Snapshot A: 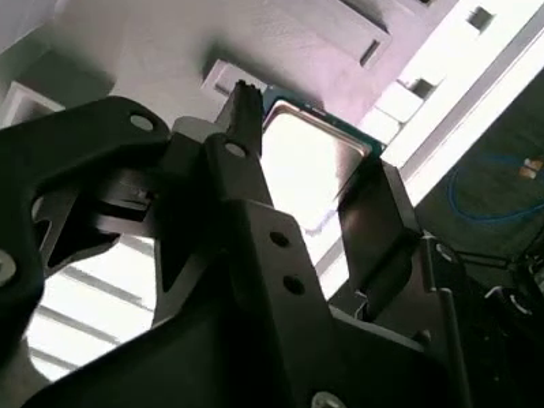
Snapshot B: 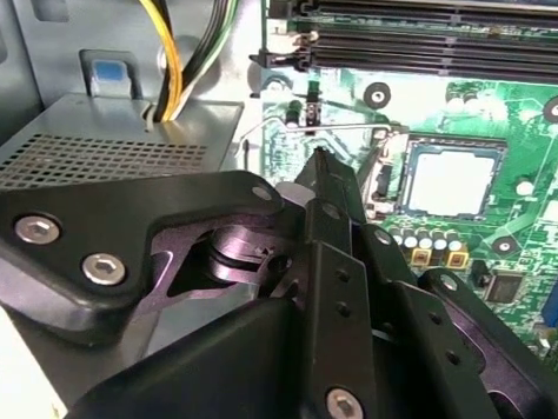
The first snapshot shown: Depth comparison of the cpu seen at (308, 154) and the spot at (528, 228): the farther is the spot at (528, 228).
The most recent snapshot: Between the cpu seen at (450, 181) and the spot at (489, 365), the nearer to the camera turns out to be the spot at (489, 365).
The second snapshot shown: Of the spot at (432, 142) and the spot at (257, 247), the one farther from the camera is the spot at (432, 142).
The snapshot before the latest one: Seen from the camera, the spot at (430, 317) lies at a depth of 10 cm.
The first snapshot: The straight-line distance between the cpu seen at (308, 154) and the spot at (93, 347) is 27 cm.
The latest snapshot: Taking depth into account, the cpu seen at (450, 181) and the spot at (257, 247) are 13 cm apart.
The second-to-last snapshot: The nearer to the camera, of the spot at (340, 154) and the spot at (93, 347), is the spot at (340, 154).
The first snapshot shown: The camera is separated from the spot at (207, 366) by 7 cm.
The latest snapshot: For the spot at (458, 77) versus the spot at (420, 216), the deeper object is the spot at (420, 216).
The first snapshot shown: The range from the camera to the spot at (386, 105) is 26 cm.
